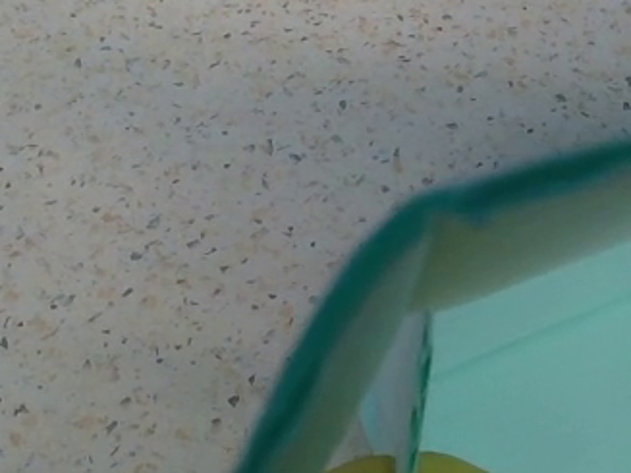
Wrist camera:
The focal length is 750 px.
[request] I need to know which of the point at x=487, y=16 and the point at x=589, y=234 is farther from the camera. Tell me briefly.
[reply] The point at x=487, y=16, I'd say.
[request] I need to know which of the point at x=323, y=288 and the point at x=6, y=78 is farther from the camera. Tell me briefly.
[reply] The point at x=6, y=78, I'd say.
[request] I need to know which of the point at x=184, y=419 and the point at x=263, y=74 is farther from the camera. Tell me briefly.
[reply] The point at x=263, y=74, I'd say.
